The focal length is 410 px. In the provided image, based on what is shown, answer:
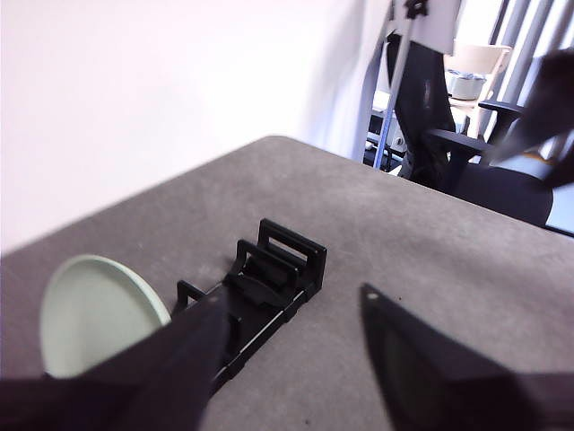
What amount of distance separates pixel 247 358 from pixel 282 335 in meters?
0.059

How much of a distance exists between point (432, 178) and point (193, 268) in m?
1.171

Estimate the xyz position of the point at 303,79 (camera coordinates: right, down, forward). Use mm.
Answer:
(27, -387, 1155)

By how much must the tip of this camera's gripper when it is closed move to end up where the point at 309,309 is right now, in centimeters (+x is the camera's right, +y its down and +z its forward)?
(2.3, 10.9, 45.9)

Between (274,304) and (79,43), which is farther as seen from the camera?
(79,43)

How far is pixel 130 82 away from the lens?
0.704 meters

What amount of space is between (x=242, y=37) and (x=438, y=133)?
813 millimetres

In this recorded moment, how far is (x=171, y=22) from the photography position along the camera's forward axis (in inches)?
28.53

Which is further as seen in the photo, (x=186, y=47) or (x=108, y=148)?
(x=186, y=47)

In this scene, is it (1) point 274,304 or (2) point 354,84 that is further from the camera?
(2) point 354,84

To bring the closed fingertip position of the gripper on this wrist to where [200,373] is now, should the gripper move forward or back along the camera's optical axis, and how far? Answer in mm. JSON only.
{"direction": "back", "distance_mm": 30}

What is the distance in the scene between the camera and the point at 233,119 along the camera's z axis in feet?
3.184

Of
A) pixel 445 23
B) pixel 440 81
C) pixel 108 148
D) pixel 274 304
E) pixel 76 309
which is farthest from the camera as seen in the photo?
pixel 440 81

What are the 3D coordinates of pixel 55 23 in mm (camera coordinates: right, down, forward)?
(-332, -268, 567)

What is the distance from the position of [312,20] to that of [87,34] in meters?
0.637

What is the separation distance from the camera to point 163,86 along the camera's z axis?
0.765 metres

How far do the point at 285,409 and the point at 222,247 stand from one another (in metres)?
0.307

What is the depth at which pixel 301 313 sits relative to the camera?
584 mm

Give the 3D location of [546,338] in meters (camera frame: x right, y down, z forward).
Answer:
(0.358, 0.174, 0.580)

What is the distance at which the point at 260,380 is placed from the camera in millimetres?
492

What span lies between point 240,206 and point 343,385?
1.369ft

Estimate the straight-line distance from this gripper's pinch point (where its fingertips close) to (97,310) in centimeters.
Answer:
34.8

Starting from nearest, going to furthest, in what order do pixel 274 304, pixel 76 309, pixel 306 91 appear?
pixel 76 309, pixel 274 304, pixel 306 91

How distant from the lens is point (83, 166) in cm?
69.3

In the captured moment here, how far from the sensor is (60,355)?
42.3 cm

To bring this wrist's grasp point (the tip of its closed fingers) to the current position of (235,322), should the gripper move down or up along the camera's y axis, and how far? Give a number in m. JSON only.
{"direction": "down", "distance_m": 0.099}

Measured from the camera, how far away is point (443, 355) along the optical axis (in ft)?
0.283
